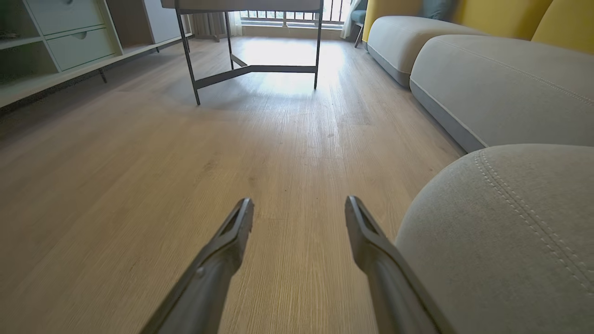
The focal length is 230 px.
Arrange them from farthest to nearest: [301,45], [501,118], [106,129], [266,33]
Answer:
1. [266,33]
2. [301,45]
3. [106,129]
4. [501,118]

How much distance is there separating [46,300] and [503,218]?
745 millimetres

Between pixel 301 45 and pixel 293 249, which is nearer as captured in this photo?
pixel 293 249

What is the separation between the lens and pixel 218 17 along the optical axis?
8.770ft

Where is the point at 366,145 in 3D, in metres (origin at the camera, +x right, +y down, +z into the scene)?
(0.272, -0.077, 0.894)

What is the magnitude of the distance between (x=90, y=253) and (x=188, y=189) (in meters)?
0.267

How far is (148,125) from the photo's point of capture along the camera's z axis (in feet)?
3.309

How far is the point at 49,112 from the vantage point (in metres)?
1.121

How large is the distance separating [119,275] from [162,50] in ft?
8.027

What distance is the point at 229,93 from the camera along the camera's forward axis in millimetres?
1317

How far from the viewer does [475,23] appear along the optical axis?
1.474 m

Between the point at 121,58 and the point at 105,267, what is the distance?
136.0 centimetres

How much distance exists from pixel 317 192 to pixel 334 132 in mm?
378

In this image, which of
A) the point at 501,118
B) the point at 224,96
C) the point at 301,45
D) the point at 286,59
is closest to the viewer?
the point at 501,118

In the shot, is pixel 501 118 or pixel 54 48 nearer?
pixel 501 118

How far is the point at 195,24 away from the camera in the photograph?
8.839ft

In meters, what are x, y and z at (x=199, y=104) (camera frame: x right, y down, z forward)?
(-0.504, -0.316, 1.186)

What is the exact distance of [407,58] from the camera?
1.323m

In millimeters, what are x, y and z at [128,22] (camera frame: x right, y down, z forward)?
(-1152, -981, 1518)

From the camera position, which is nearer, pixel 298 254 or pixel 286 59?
pixel 298 254

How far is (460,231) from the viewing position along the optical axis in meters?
0.226

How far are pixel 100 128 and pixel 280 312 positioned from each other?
1093 millimetres

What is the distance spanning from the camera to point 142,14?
149.9 centimetres
